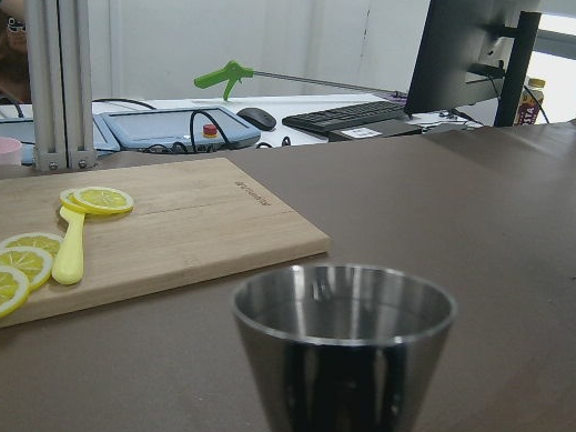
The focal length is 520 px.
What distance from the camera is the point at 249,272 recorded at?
469 mm

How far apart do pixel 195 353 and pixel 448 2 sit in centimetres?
80.0

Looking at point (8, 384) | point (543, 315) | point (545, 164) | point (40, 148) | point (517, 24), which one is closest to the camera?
point (8, 384)

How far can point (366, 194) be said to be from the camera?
670mm

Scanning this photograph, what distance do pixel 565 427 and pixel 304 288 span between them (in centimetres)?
23.9

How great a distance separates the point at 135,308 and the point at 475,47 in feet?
2.999

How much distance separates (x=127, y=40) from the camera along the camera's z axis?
2469 mm

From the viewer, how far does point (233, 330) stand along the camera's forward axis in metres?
0.396

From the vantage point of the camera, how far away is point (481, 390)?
0.365 m

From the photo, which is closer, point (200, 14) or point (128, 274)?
point (128, 274)

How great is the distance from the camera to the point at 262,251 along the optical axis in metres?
0.476

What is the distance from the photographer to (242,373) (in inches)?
14.02

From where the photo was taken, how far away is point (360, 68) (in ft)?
7.945

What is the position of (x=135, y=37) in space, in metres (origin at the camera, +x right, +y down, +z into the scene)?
(-0.738, -0.869, 2.484)

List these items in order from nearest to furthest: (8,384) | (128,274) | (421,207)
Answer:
(8,384)
(128,274)
(421,207)

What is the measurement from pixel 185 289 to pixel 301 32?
95.29 inches

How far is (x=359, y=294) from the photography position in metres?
0.223

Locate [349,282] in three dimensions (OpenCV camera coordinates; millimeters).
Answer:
(26, 29, 225)

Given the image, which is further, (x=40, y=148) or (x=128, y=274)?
(x=40, y=148)

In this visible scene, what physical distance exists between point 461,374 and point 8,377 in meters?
0.307

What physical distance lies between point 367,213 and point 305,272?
0.401 m

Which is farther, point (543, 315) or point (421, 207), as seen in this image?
point (421, 207)

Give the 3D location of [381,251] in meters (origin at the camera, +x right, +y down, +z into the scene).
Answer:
(0.097, 0.037, 0.536)
